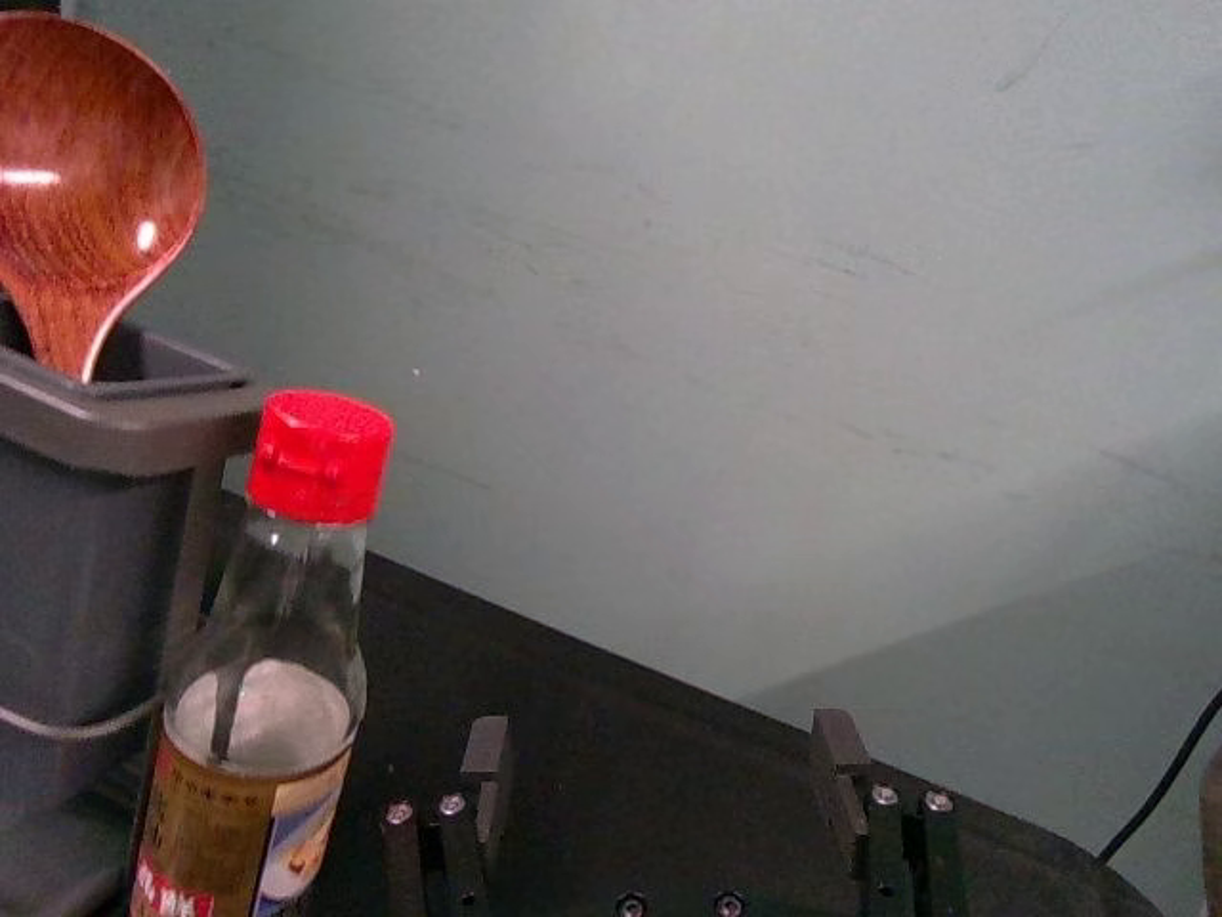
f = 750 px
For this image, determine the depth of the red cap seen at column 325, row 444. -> 6.3 inches
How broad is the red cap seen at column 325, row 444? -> 1.1 inches
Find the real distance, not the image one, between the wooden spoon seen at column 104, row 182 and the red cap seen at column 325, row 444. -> 4.4 inches
